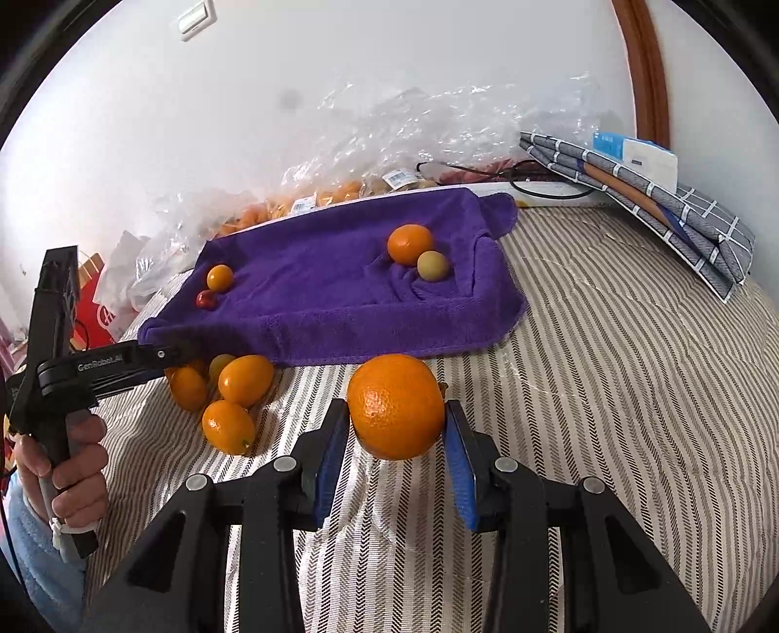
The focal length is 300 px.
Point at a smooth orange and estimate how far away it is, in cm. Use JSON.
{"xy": [393, 394], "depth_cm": 10.5}
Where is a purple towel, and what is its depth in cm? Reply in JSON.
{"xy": [317, 293], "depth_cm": 25.8}
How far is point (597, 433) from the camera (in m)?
0.12
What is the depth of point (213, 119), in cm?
39.2
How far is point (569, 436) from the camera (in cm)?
12.2
